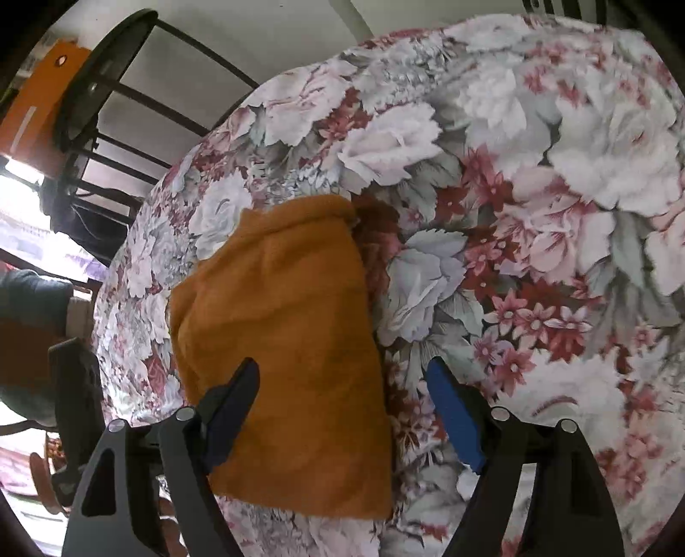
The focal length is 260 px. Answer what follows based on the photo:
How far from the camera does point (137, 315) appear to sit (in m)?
0.293

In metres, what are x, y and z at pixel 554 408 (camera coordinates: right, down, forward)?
(0.098, 0.056, 0.083)

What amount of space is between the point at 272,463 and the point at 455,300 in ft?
0.430

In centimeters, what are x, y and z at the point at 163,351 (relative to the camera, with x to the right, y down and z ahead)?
(-22.2, 7.6, 25.9)

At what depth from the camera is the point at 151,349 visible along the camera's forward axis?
0.271 metres

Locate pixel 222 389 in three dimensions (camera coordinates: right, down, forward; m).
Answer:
(-0.046, 0.037, 0.086)

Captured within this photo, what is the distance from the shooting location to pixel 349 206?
5.60 inches

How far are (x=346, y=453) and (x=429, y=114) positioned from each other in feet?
0.605

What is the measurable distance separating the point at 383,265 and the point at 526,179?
95 mm

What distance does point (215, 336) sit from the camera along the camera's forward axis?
0.470ft

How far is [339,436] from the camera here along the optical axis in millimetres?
119

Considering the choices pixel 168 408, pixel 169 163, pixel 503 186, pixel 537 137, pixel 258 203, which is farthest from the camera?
pixel 169 163

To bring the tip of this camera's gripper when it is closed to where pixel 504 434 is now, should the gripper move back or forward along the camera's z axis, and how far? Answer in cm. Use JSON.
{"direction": "back", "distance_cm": 6.8}

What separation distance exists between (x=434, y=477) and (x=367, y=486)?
3.7cm

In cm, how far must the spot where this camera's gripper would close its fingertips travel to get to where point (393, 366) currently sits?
2.8

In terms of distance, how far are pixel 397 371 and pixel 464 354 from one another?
3.8cm

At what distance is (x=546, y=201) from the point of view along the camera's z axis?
9.7 centimetres

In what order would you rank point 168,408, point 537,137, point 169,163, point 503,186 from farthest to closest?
point 169,163, point 168,408, point 503,186, point 537,137

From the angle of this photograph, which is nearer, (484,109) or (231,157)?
(484,109)

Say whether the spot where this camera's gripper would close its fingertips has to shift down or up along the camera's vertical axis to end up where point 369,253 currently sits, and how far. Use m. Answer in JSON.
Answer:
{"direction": "up", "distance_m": 0.058}

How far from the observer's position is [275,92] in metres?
0.201

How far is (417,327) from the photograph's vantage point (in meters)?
0.132

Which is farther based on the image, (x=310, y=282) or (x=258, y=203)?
(x=258, y=203)

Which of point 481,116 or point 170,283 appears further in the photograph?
point 170,283

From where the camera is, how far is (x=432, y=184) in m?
0.128

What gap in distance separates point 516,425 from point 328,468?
0.095 meters

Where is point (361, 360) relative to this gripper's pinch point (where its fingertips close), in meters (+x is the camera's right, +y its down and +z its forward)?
(0.008, 0.000, 0.003)
